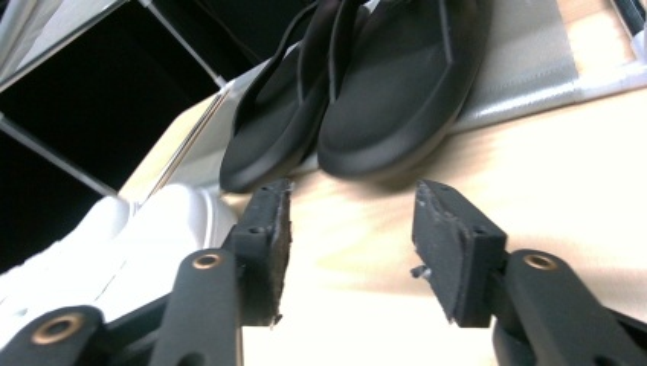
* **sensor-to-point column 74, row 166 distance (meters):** 0.372
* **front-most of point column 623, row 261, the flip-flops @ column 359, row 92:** point column 623, row 261
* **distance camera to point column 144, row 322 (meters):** 0.065
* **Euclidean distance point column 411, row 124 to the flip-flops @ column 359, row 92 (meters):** 0.062
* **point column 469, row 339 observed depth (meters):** 0.121
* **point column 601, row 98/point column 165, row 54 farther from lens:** point column 165, row 54
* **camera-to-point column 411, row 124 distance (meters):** 0.156
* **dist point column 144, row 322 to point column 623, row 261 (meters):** 0.142
